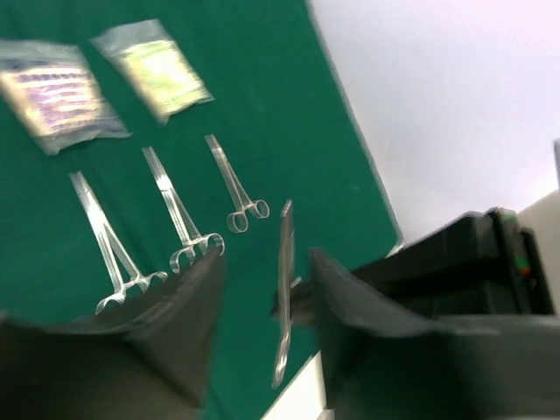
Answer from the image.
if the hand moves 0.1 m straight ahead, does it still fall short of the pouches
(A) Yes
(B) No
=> A
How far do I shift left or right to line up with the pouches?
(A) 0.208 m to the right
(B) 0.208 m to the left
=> B
